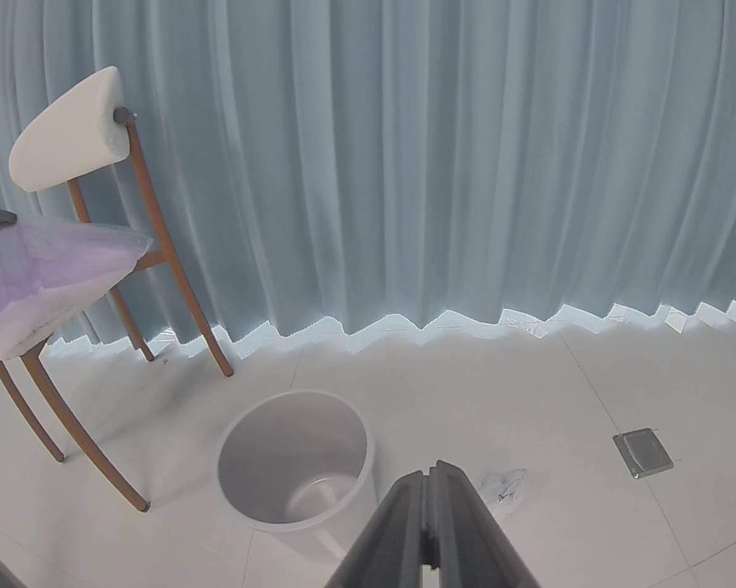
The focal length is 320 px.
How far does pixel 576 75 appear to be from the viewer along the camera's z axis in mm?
557

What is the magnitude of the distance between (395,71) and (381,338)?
2.340ft

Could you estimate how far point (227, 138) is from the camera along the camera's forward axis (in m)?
0.767

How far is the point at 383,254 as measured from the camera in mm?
898

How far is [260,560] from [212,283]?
26.96 inches

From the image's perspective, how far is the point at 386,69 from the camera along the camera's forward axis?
66.3cm

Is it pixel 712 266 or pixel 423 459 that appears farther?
pixel 712 266

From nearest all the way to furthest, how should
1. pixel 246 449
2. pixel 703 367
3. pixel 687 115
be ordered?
pixel 246 449, pixel 687 115, pixel 703 367

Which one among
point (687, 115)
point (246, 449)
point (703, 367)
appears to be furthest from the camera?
point (703, 367)

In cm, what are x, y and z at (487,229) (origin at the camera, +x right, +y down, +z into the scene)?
(30.0, -16.8, 77.7)

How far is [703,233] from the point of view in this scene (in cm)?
65.1

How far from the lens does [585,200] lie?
710 mm

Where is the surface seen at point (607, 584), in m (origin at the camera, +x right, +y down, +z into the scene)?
(0.360, 0.473, 0.301)

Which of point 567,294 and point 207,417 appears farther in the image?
point 567,294

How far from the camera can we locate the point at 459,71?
2.098 ft

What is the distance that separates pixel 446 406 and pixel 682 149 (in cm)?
95.8

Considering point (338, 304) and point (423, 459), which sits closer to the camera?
point (423, 459)

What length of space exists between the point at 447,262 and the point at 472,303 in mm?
146

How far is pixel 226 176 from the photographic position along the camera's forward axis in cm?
81.5

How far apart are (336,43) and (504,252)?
620 millimetres

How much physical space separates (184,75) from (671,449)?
1.401 m

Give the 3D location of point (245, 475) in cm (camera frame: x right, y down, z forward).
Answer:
(-19.8, 27.0, 44.7)

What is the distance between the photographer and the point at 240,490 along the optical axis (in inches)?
16.29
